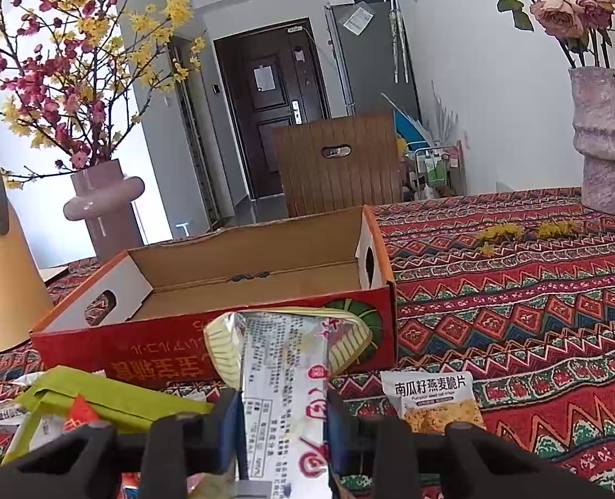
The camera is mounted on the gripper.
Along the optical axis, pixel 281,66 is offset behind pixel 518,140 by 3.30 m.
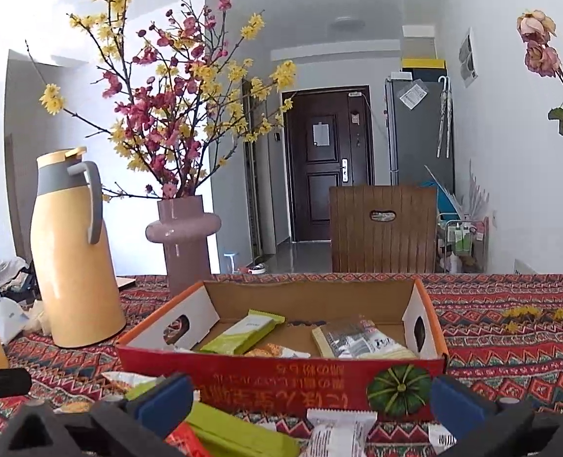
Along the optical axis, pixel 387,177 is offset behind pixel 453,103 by 1.94 m.
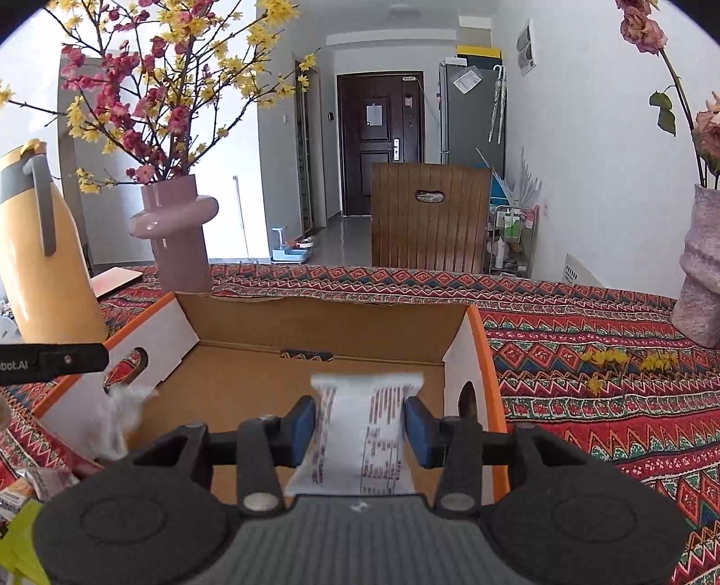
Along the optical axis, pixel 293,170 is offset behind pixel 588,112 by 2.17 m.
